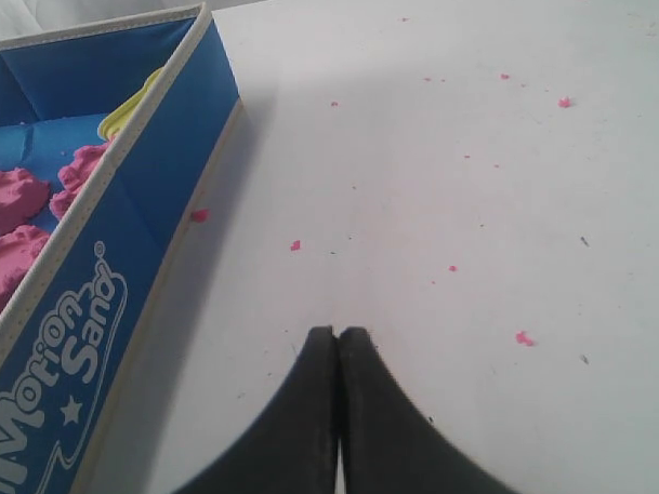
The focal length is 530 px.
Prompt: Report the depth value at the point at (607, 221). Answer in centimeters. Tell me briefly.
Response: It's about 30.6 centimetres away.

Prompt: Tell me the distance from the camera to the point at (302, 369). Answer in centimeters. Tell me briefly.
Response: I'd estimate 9.7 centimetres.

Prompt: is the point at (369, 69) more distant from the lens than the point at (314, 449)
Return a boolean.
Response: True

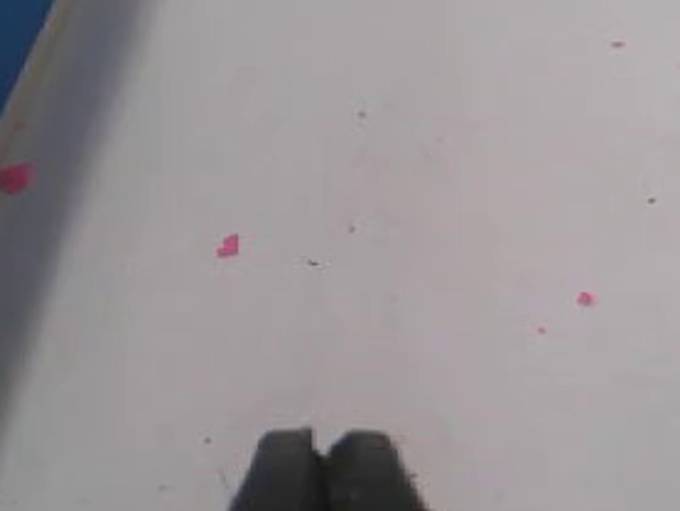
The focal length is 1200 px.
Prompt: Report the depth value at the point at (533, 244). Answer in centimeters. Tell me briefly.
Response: It's about 31.8 centimetres away.

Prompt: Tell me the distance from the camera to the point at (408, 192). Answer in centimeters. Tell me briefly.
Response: I'd estimate 33.9 centimetres.

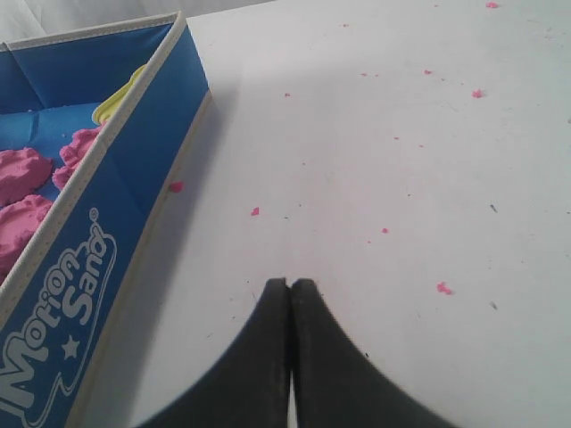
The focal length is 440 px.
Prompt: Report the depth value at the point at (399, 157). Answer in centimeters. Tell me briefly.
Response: It's about 35.3 centimetres away.

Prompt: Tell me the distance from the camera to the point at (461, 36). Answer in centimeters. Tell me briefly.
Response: I'd estimate 47.7 centimetres.

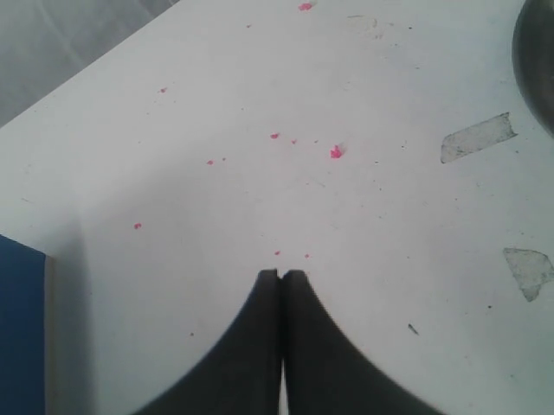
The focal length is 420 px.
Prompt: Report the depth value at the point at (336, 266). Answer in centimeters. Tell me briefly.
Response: It's about 28.6 centimetres away.

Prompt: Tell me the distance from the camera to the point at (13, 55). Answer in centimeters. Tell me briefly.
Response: I'd estimate 57.4 centimetres.

